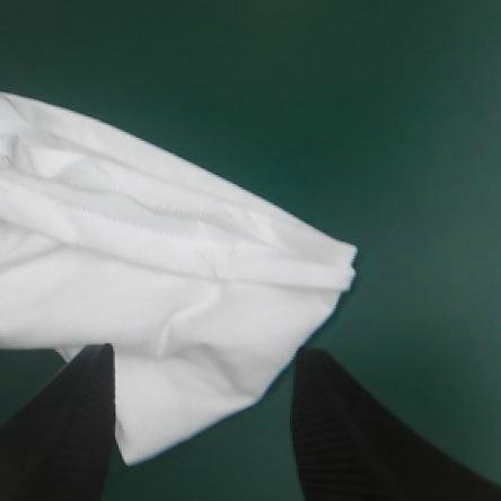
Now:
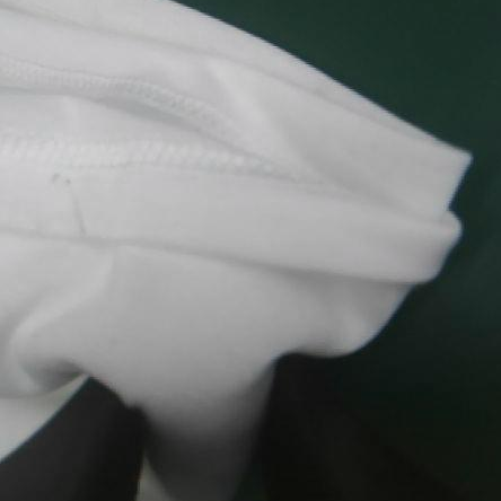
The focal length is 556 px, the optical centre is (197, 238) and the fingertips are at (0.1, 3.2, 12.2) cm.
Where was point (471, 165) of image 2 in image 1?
[357, 251]
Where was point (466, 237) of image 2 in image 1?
[359, 274]
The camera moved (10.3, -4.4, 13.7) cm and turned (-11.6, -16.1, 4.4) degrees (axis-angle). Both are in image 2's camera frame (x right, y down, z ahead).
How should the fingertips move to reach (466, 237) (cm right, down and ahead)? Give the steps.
Match in image 1: (359, 274)
Lens distortion: small
With the camera's turn undone = (359, 274) rotated by (11.6, 16.1, -4.4) degrees = (550, 136)
Shift in y = 136 - 237 = -101 px
Pixels from centre = 136 - 238 = -102 px
Depth = (focal length · move down - pixels from centre · move ahead) / shift = (556 · (-4.4) - (-102) · 13.7) / (-101) = (-2446.4 - (-1397.4)) / (-101) = -1049 / (-101) = 10.4 cm
Right of the camera = (x - centre x) · depth / focal length = (466 - 197) · 10.4 / 556 = 5.0 cm
Down from the camera = (y - centre y) · depth / focal length = (237 - 238) · 10.4 / 556 = 0.0 cm
From the fingertips = (right, down, depth) - fingertips = (5.0, 0.0, 10.4) - (0.1, 3.2, 12.2) = (4.9, -3.2, -1.8) cm
Between the fingers? no
